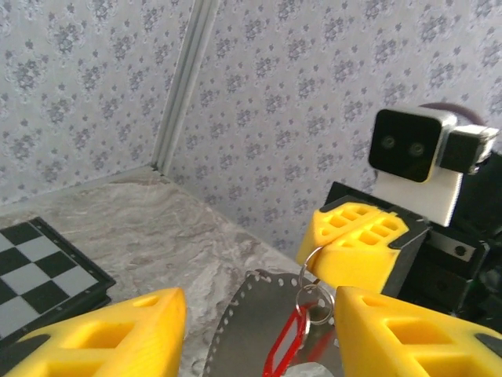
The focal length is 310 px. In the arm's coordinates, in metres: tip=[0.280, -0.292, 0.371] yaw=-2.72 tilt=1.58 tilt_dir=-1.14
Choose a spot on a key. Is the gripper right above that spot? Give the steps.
Key: at (292, 338)
Where the gripper would land: below the picture
Gap right in the picture ≈ 0.036 m
Gap up in the picture ≈ 0.036 m
Picture right, in the arm's axes = (cos(yaw), sin(yaw)) = (cos(-2.72), sin(-2.72)) = (-0.912, -0.409)
Picture up, in the arm's axes = (-sin(yaw), cos(yaw)) = (0.409, -0.912)
Move = gap right · picture right + gap up · picture up = 0.036 · (-0.912, -0.409) + 0.036 · (0.409, -0.912) = (-0.018, -0.048) m
New position = tip + move = (0.280, -0.292) + (-0.018, -0.048) = (0.262, -0.340) m
Distance to move = √((-0.018)² + (-0.048)²) = 0.051 m
Lined up (within 0.02 m)? 0.051 ≥ 0.02, so no
